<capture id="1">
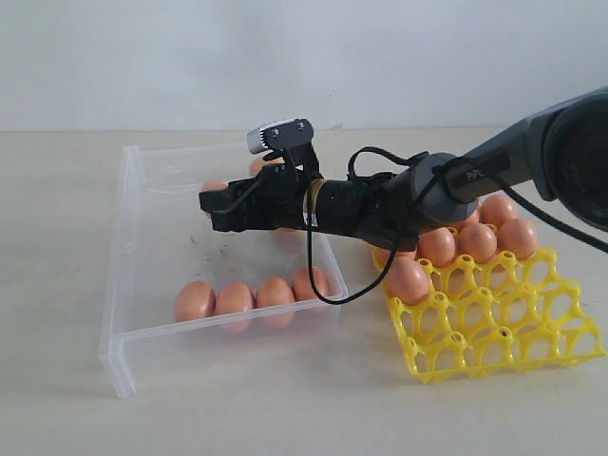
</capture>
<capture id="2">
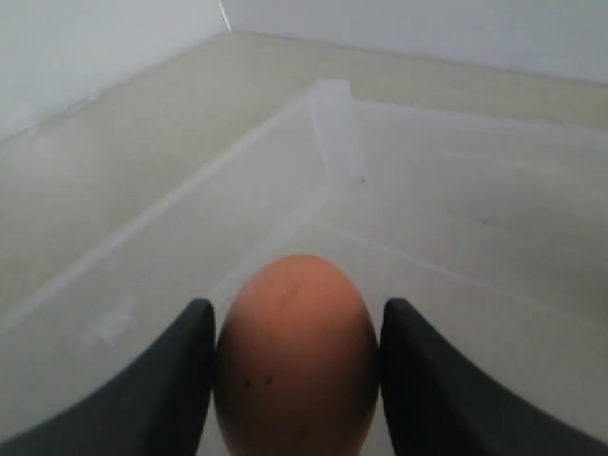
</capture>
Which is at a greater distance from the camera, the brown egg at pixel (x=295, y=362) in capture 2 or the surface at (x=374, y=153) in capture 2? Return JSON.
{"value": "surface at (x=374, y=153) in capture 2"}
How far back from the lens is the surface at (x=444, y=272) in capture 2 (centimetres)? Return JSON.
{"value_cm": 21.6}
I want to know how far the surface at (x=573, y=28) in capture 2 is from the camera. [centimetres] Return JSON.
{"value_cm": 30.3}
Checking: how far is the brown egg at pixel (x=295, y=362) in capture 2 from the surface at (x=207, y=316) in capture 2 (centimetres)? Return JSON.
{"value_cm": 2.4}
